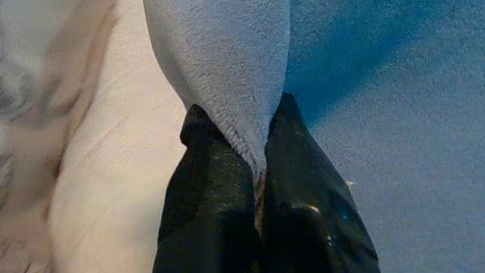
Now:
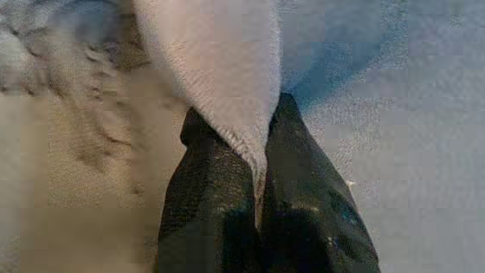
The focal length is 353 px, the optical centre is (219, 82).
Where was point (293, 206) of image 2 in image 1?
on the gripper
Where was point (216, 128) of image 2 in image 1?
moved
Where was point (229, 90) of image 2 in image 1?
moved
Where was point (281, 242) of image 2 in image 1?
on the gripper
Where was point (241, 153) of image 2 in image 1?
moved
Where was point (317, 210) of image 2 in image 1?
on the gripper
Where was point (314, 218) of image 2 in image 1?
on the gripper
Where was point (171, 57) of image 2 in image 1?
moved
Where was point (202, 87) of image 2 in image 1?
moved
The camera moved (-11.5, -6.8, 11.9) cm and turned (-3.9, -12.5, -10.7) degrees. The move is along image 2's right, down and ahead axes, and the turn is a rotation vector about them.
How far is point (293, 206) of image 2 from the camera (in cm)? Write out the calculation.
Match in image 1: it moves with the camera, so can't triangulate
Depth by eye ≈ 5.9 cm
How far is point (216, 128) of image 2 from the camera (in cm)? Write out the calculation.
Match in image 1: it moved, so can't triangulate
Depth by eye ≈ 6.9 cm
